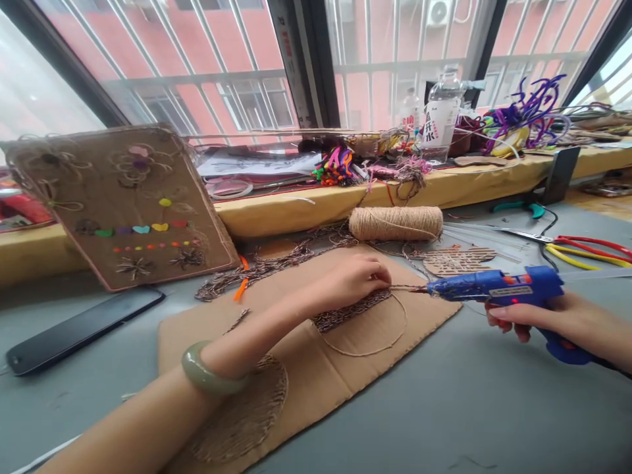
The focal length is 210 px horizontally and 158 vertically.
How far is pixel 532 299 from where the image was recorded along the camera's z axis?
142 mm

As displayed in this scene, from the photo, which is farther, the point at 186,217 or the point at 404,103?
the point at 404,103

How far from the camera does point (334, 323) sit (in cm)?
25.1

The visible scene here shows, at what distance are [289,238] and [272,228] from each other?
0.047m

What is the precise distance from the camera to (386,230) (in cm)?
34.6

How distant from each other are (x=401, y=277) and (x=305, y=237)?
9.09 inches

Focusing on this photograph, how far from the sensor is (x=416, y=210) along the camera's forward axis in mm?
337

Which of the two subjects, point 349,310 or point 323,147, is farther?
point 323,147

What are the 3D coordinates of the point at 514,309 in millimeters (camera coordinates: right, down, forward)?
(160, 79, 146)

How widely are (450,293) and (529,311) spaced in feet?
0.190

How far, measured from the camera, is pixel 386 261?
33.5 centimetres

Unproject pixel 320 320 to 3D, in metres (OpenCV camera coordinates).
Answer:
(0.007, 0.137, 0.257)

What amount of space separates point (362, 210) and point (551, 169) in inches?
17.69

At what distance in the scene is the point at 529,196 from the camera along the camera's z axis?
1.463 feet

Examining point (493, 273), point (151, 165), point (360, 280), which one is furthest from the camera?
point (151, 165)

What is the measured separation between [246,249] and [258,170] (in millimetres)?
225

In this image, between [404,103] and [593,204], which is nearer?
[593,204]

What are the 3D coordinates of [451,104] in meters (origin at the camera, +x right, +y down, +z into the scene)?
(0.260, -0.339, 0.367)

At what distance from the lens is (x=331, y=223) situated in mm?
465

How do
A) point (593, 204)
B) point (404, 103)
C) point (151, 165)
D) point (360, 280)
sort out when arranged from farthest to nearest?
point (404, 103)
point (593, 204)
point (151, 165)
point (360, 280)

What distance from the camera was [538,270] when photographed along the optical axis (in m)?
0.138

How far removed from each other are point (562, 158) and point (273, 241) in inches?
25.79

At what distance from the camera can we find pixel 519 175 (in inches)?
15.67
